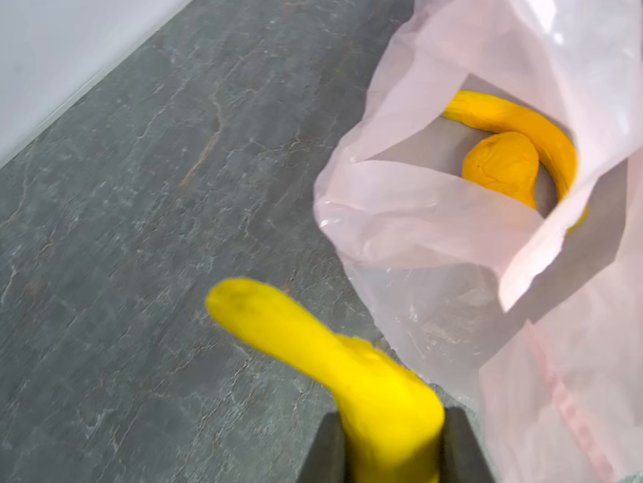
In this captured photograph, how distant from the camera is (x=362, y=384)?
0.09 metres

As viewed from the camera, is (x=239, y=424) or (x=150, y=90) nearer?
(x=239, y=424)

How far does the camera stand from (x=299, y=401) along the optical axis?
341mm

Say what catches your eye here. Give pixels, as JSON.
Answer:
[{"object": "yellow banana", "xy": [338, 361]}]

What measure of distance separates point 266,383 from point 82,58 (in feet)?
1.44

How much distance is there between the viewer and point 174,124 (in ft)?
1.50

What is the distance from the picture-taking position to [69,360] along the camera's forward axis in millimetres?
421

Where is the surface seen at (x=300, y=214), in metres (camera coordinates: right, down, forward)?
(-0.018, -0.026, 0.383)

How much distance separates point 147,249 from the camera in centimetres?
42.6

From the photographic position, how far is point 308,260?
0.37 meters

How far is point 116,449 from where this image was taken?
1.257 feet

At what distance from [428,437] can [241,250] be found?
12.94 inches

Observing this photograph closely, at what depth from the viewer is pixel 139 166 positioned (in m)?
0.46

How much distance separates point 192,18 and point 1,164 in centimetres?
28.1

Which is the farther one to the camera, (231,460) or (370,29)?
(370,29)

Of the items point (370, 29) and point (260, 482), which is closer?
point (260, 482)

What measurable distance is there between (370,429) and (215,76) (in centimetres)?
45.6

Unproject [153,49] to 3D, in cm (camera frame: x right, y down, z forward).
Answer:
(-20.4, -22.6, 49.6)
